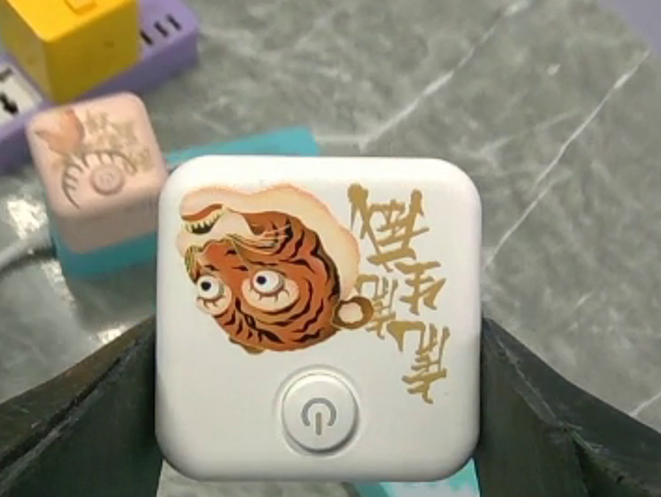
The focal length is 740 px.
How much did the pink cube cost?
Can't tell from the photo.

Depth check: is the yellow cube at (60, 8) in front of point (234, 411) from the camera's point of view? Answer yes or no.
No

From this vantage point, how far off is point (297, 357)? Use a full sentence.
Judging by eye, point (297, 357) is 12.4 centimeters from the camera.

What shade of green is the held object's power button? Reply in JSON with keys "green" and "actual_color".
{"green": false, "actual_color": "white"}

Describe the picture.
A white rounded-square object with a printed animal face, gold characters and a power button is held between dark gripper fingers above a grey marbled surface, with pink, yellow, purple and teal items behind it.

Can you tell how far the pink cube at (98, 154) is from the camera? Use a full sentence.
The camera is separated from the pink cube at (98, 154) by 34.5 centimeters.

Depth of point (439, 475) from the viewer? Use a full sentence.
From the viewpoint of this photo, point (439, 475) is 12.6 centimeters away.

